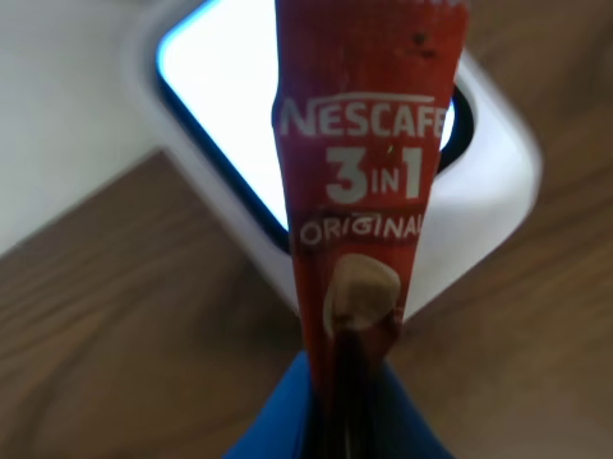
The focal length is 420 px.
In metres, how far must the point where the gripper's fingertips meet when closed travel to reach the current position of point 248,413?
0.109

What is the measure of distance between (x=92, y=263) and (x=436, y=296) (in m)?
0.178

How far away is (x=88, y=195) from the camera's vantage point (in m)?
0.241

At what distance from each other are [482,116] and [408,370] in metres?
0.107

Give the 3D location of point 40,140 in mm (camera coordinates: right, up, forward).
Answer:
(-118, 40, 196)

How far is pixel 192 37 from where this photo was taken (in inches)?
5.24

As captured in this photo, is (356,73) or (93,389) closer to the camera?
(356,73)

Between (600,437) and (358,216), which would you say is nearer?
(358,216)

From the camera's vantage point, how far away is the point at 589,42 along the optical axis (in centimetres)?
18.3

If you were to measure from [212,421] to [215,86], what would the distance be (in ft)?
0.473

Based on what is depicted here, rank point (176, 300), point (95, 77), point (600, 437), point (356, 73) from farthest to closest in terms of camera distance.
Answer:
point (176, 300)
point (95, 77)
point (600, 437)
point (356, 73)

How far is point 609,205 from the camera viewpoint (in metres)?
0.164

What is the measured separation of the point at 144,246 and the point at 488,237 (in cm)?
16.9

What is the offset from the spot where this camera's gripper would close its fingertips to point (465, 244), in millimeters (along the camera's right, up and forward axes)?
(45, 29, 38)

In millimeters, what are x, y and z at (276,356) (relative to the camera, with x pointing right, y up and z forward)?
(-13, -57, 189)

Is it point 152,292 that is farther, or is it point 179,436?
point 152,292

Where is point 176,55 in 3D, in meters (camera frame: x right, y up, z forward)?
(-0.040, 0.054, 0.133)

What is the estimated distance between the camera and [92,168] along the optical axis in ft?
0.740

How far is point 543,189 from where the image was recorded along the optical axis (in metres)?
0.173

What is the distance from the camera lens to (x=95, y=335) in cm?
21.8

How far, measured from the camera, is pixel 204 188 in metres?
0.131

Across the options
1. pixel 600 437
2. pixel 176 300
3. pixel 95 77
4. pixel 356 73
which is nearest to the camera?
pixel 356 73

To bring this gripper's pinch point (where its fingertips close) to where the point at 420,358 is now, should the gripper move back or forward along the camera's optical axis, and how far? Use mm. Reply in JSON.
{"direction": "forward", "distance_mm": 76}

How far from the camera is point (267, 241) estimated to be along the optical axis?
127 mm

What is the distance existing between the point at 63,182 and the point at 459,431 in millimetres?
222

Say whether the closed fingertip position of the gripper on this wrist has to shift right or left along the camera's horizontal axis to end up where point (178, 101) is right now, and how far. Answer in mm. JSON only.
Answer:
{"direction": "left", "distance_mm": 47}

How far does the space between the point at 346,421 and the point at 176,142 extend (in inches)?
3.77
